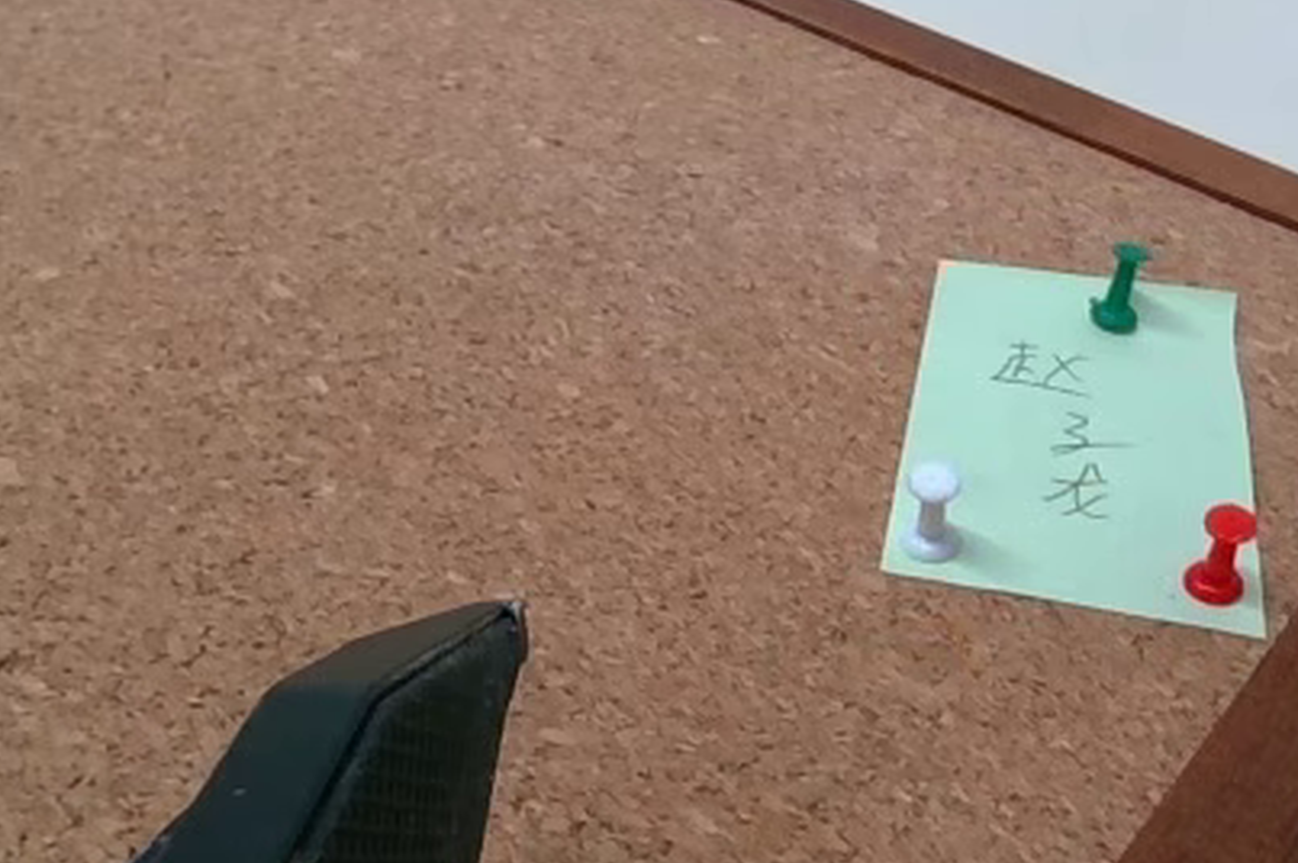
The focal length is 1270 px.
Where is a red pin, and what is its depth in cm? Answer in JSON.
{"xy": [1212, 581], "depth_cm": 16.4}
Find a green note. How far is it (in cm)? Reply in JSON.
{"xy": [1090, 442], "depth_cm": 18.5}
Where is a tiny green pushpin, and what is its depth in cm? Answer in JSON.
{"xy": [1112, 313], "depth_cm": 20.5}
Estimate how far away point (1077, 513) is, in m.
0.173
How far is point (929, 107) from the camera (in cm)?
25.8
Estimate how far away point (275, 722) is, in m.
0.075
